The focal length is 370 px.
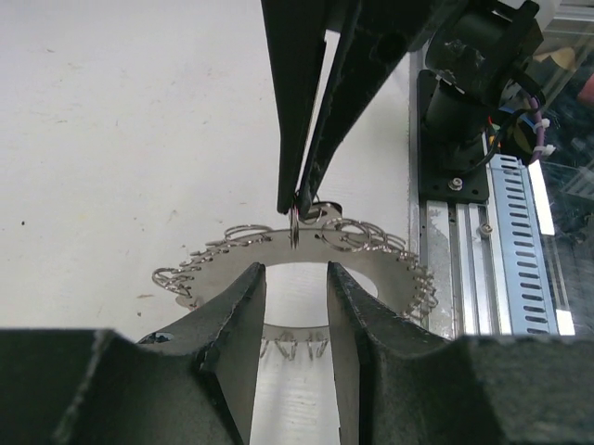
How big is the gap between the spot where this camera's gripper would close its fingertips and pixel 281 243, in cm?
1.9

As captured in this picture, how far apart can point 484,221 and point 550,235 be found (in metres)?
0.064

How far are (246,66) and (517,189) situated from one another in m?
0.363

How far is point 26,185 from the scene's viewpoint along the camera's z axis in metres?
0.390

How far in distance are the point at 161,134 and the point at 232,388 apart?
1.323 ft

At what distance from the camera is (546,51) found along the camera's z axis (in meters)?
0.541

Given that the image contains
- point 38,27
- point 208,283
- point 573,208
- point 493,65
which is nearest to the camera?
point 208,283

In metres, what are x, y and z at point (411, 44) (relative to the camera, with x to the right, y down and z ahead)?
(0.030, -0.048, 0.095)

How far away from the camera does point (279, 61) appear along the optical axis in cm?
10.5

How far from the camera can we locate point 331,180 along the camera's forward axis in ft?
1.277

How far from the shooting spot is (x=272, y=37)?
0.100m

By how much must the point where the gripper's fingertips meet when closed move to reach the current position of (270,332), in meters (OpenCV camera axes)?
(-0.023, 0.071, 0.156)

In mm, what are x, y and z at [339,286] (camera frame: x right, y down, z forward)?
(13, 19, 115)

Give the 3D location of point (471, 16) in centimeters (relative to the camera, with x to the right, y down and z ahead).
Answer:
(14.3, -17.3, 29.6)

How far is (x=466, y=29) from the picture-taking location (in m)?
0.299

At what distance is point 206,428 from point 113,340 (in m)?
0.040

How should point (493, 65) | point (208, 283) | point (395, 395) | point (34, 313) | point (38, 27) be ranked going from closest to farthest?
1. point (395, 395)
2. point (208, 283)
3. point (493, 65)
4. point (34, 313)
5. point (38, 27)

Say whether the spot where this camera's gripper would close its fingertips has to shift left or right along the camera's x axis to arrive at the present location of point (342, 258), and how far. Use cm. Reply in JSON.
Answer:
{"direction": "right", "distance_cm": 2.1}

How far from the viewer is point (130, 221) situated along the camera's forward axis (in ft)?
1.201

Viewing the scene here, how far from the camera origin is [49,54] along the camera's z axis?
505 mm

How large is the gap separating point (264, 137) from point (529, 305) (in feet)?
1.033

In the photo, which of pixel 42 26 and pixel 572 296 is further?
pixel 42 26

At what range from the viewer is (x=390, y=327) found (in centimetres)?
8.1

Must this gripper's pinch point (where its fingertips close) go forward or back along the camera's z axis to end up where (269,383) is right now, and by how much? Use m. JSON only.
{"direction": "forward", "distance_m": 0.140}

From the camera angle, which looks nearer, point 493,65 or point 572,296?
point 493,65

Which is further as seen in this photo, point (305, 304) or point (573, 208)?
point (573, 208)

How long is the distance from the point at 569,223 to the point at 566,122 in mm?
147
